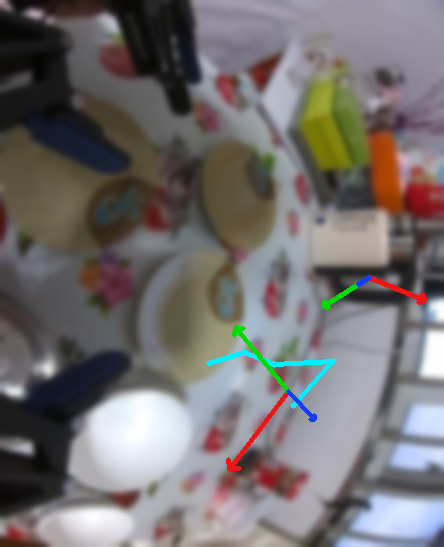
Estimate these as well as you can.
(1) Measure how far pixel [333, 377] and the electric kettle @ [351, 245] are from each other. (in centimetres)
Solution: 34.5 centimetres
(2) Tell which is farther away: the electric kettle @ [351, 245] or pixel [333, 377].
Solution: pixel [333, 377]
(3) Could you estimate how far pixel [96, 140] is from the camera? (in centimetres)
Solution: 7.3 centimetres
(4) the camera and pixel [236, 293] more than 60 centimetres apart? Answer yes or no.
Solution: no
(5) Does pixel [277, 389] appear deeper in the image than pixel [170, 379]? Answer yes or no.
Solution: yes
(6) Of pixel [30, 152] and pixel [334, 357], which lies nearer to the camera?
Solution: pixel [30, 152]
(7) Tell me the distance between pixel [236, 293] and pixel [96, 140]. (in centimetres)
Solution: 25.2 centimetres
